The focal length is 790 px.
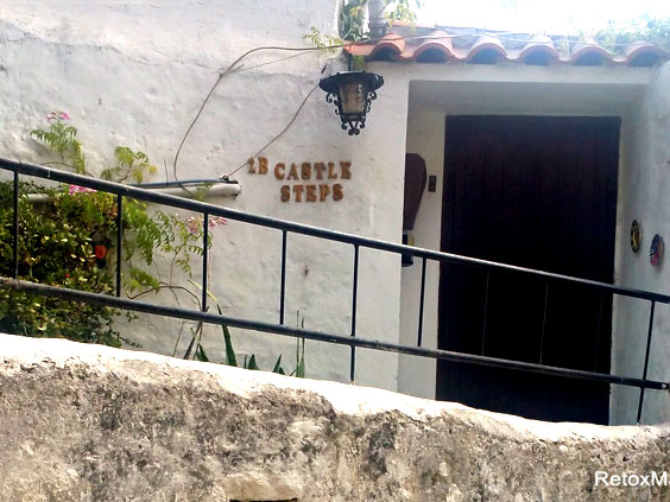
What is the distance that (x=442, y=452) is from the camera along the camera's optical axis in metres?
3.35

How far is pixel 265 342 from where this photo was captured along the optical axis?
5.16 m

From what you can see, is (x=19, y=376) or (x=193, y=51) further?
(x=193, y=51)

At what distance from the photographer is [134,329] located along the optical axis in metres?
5.09

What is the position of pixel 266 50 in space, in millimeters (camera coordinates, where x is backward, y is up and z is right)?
(-5350, 1347, -457)

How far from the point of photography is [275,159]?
17.1 ft

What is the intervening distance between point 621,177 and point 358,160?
1.96m

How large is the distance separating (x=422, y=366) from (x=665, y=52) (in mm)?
2619

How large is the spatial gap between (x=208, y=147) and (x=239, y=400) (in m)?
2.59

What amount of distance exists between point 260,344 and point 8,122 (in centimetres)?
216

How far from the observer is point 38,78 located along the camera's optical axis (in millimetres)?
5231

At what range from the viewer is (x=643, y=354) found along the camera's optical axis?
4.88 m

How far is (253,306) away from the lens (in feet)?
16.9

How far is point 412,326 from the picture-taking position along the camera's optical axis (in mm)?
5635

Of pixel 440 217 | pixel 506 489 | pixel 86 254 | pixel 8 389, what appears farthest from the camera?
pixel 440 217

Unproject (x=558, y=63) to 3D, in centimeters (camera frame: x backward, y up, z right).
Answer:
(-496, 118, 141)

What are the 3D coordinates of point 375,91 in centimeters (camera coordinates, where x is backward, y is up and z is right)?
(-513, 103, 27)

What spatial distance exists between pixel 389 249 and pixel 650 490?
69.9 inches

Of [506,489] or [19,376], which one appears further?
[506,489]

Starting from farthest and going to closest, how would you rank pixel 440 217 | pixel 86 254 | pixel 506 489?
pixel 440 217
pixel 86 254
pixel 506 489

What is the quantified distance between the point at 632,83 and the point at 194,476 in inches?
148

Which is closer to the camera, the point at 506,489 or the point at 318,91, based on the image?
the point at 506,489

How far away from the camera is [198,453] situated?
9.68 ft
